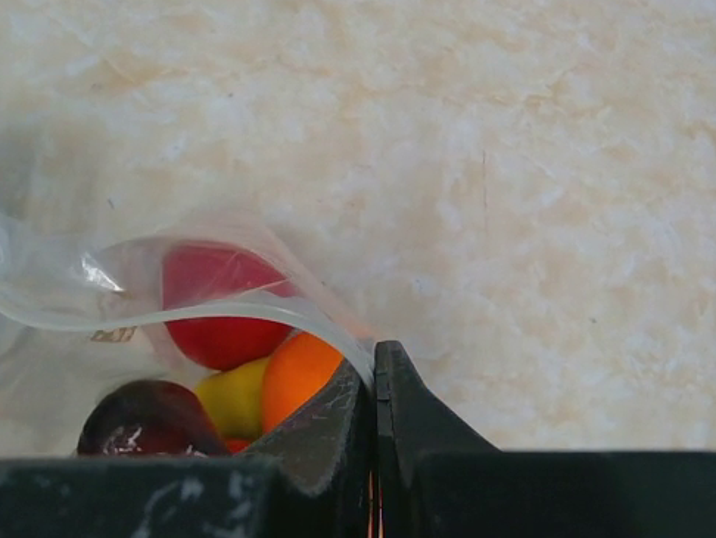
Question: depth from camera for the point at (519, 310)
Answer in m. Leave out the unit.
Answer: 0.418

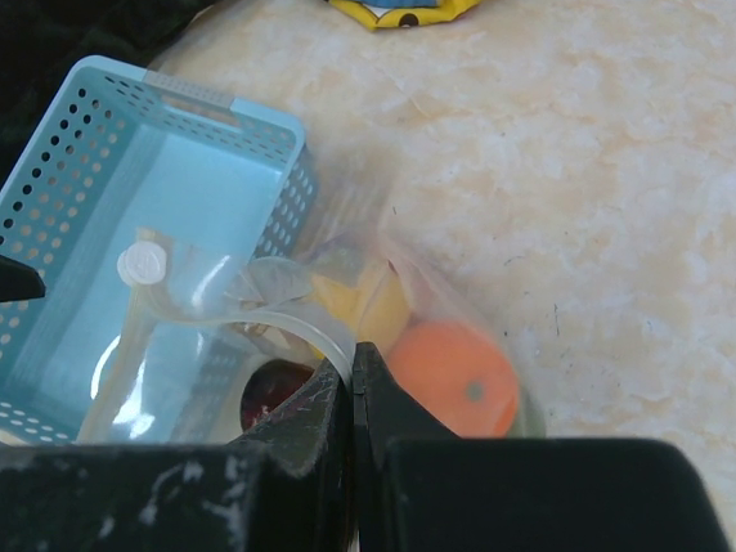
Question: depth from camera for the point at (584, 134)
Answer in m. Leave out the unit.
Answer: 0.409

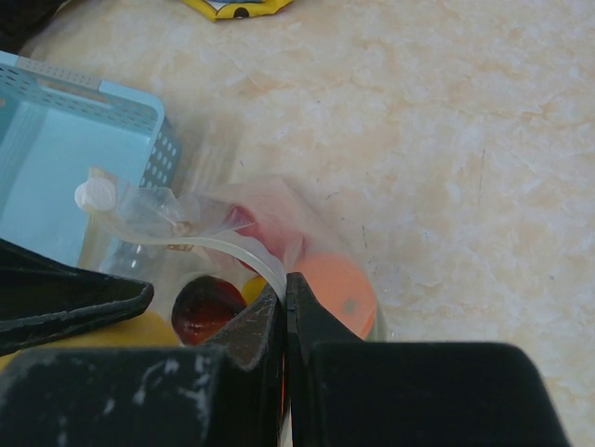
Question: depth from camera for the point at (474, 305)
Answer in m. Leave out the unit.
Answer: 0.376

